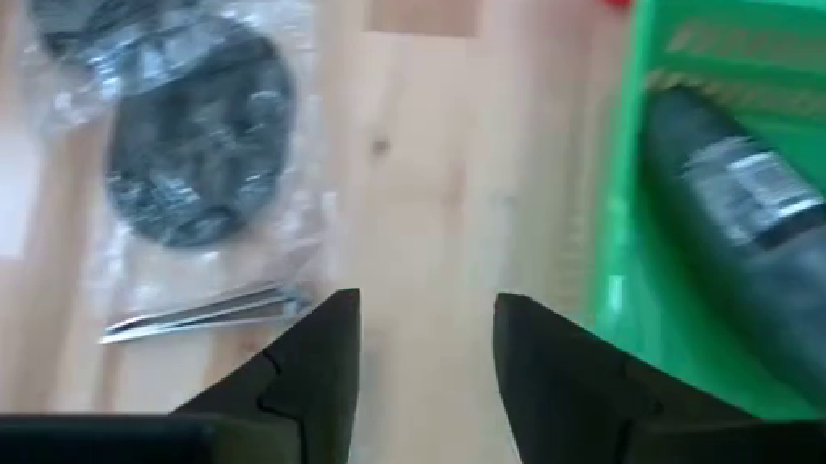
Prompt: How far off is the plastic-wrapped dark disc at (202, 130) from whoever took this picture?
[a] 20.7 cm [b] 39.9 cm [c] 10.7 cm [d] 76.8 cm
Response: a

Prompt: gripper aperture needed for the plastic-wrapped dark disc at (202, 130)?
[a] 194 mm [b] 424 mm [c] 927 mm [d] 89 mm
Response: d

